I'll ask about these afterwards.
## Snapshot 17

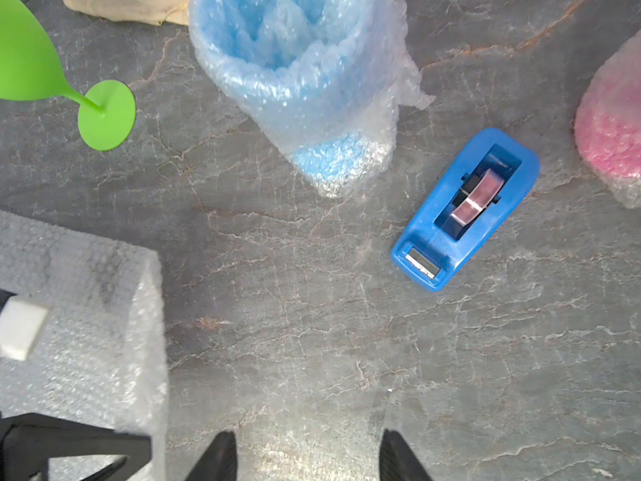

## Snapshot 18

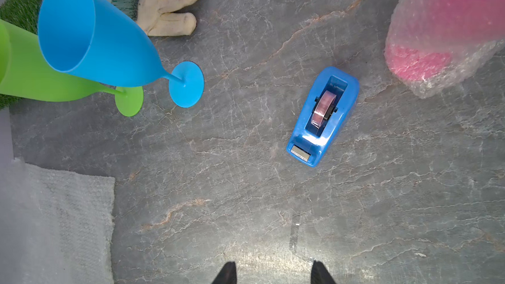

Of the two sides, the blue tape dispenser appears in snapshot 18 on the right.
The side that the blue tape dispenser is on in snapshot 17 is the right.
